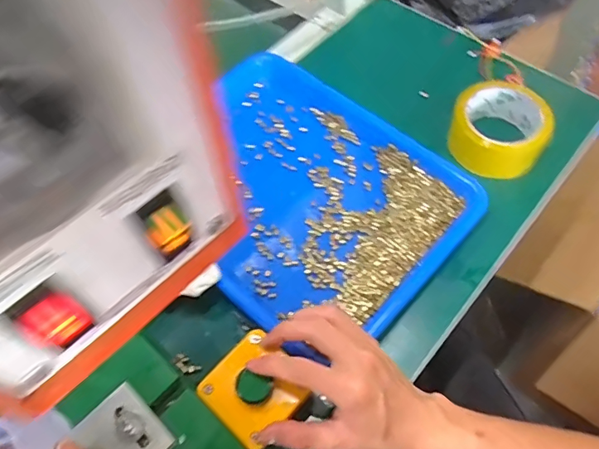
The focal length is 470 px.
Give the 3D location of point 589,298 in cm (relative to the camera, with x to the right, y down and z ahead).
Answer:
(67.1, 17.2, 105.6)

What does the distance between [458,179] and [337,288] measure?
0.170 meters

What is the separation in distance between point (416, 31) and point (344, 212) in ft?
0.925

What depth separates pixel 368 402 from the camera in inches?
13.15

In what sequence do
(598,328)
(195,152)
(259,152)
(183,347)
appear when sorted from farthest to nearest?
(598,328), (259,152), (183,347), (195,152)

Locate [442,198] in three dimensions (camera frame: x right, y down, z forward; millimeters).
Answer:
(152, -28, 491)

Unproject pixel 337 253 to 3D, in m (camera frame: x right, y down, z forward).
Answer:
(0.039, 0.029, 0.471)

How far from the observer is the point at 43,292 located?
0.117 metres

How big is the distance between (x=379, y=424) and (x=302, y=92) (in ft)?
1.284

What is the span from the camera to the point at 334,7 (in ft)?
2.112

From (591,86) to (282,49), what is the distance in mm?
750

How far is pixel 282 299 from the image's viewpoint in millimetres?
456

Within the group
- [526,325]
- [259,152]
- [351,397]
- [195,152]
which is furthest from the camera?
[526,325]

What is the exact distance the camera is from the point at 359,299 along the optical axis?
44.4 cm

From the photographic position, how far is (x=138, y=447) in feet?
1.116

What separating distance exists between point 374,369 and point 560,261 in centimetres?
87.9

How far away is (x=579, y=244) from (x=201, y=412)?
95.3cm

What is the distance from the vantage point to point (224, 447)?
349 millimetres

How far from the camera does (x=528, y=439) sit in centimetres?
35.7

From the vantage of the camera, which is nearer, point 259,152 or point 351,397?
point 351,397

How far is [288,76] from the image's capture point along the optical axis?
0.583 m

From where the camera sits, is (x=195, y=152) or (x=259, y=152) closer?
(x=195, y=152)

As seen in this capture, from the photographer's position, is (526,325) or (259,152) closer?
(259,152)
